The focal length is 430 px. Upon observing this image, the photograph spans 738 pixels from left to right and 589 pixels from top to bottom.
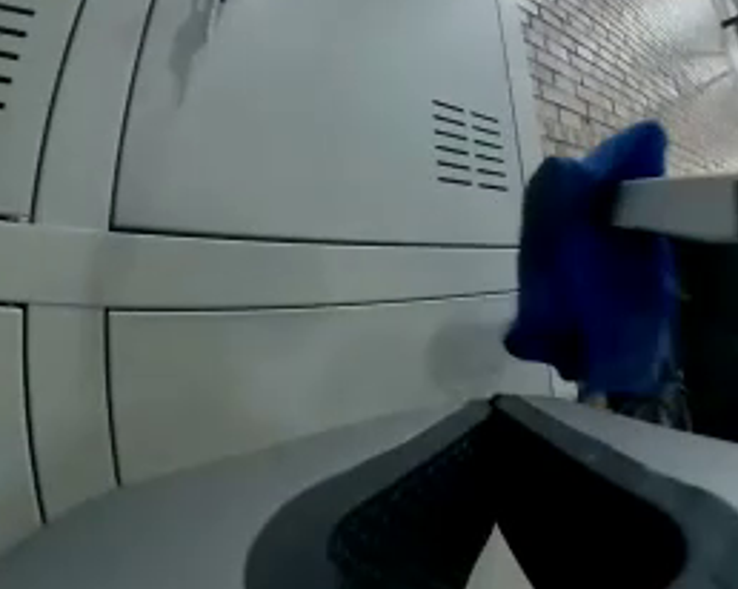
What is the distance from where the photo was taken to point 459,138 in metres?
0.28

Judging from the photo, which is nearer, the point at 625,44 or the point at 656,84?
the point at 625,44

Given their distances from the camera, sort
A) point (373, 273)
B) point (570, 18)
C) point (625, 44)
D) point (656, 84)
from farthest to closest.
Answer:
point (656, 84) > point (625, 44) > point (570, 18) > point (373, 273)

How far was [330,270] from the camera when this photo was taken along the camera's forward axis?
0.23 m

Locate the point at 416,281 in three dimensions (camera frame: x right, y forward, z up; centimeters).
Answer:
(2.7, 25.2, 0.7)

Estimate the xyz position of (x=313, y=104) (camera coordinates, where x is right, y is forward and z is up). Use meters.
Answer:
(-0.034, 0.226, 0.102)

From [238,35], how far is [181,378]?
168 millimetres

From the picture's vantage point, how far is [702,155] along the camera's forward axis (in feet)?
5.79

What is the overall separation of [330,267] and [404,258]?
0.05m

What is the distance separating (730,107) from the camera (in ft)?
7.97

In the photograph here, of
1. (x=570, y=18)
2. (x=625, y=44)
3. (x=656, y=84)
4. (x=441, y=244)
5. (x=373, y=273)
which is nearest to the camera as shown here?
(x=373, y=273)

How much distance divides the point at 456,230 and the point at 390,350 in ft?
0.29

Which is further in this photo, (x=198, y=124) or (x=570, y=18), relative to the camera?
(x=570, y=18)

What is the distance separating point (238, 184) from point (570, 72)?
1.30m

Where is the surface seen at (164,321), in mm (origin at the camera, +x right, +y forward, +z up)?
(-86, 188, -13)

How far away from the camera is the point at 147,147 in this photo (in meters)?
0.18

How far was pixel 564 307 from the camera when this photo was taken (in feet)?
0.67

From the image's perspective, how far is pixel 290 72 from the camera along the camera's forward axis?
220 mm

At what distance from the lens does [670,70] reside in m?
1.69

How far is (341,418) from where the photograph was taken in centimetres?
22.4

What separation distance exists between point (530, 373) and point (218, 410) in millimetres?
199

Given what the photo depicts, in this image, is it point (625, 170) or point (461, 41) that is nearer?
point (625, 170)
